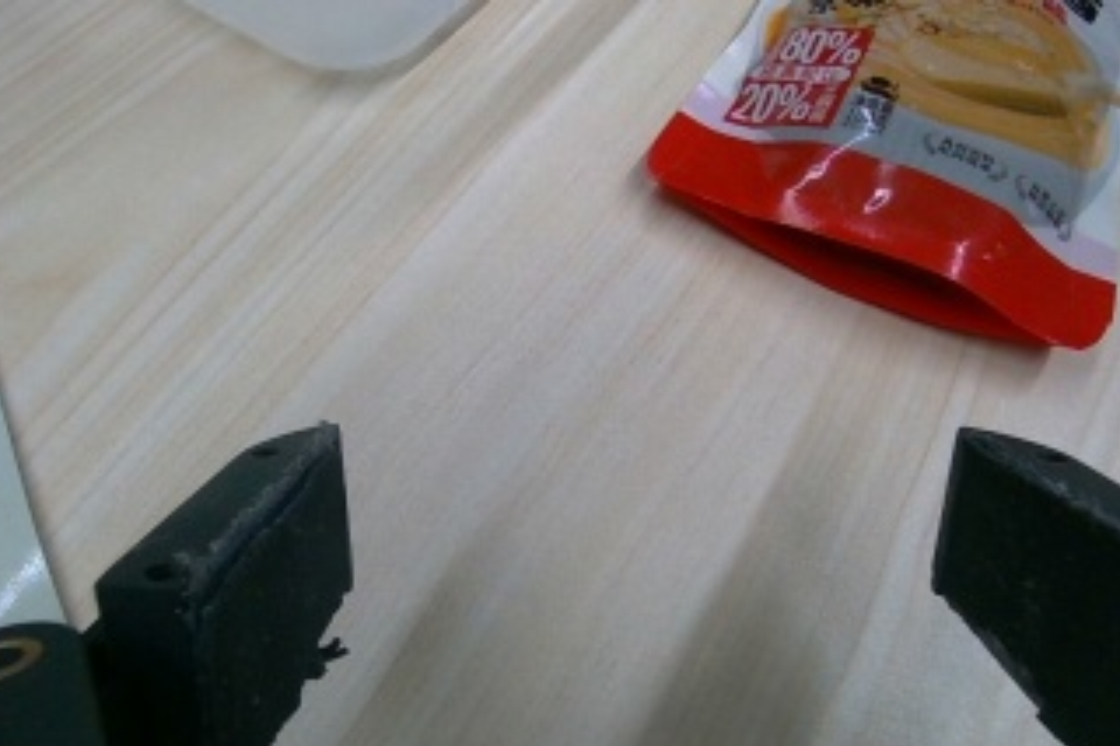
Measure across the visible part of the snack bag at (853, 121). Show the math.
Physical span ≈ 9.5 cm
Edges: (698, 89), (1119, 177)
Span in pixels = √((1119 - 698)² + (177 - 89)²) = 430 px
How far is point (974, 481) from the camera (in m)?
0.089
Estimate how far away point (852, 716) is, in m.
0.118
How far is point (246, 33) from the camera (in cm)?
17.6
